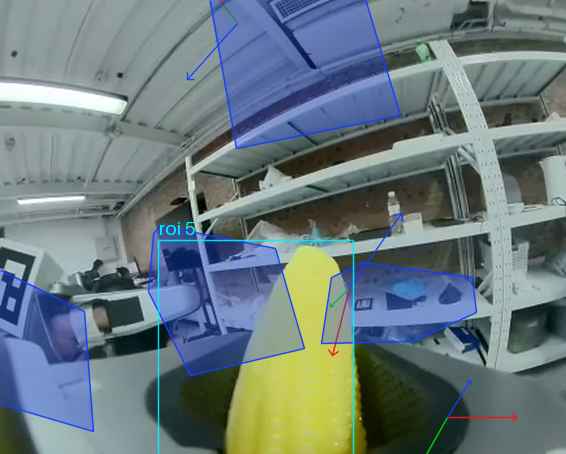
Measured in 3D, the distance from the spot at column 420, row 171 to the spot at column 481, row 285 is 0.88 meters.
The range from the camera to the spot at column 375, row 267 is 1.46 meters.
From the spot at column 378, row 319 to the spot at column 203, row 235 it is 1.52 meters.
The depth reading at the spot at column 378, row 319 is 0.89 meters.
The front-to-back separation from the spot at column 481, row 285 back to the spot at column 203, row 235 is 0.97 meters.
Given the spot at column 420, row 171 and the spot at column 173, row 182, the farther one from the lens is the spot at column 173, row 182.
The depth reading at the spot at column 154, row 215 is 3.34 meters.
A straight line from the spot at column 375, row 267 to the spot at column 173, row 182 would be 3.05 meters long.
